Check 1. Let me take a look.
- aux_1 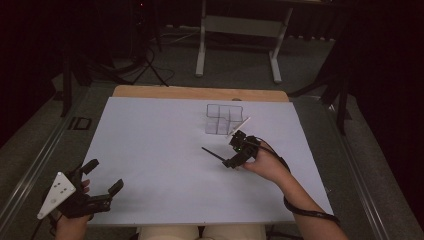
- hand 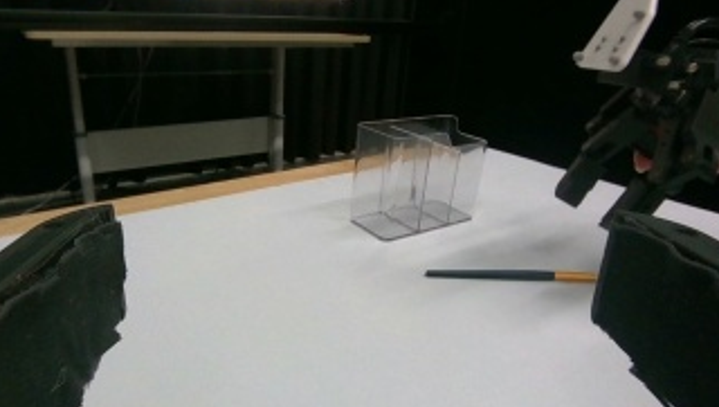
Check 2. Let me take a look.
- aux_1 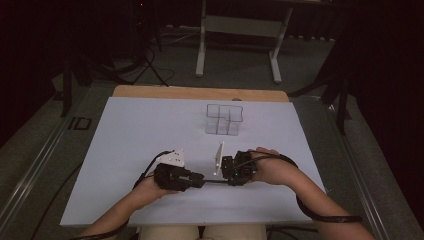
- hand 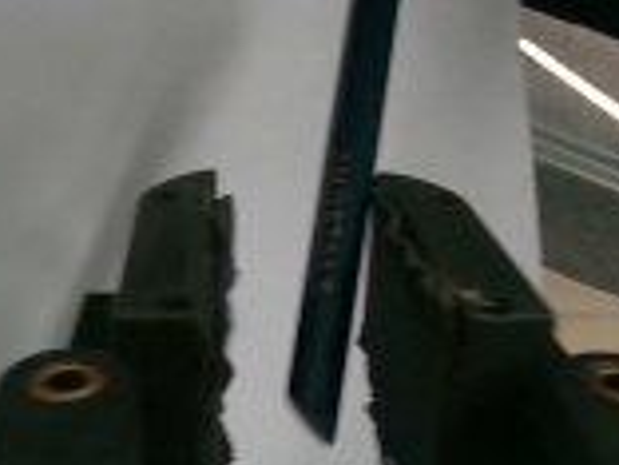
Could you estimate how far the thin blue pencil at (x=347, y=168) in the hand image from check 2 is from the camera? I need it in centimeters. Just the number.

11.2

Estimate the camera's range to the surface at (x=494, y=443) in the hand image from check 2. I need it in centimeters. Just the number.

8.1

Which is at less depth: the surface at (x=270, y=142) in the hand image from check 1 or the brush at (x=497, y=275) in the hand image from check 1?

brush at (x=497, y=275) in the hand image from check 1

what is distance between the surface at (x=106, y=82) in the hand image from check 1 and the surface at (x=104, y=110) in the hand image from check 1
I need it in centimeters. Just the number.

11.7

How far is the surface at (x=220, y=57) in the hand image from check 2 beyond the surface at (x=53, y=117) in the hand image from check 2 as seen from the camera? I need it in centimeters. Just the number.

4.0

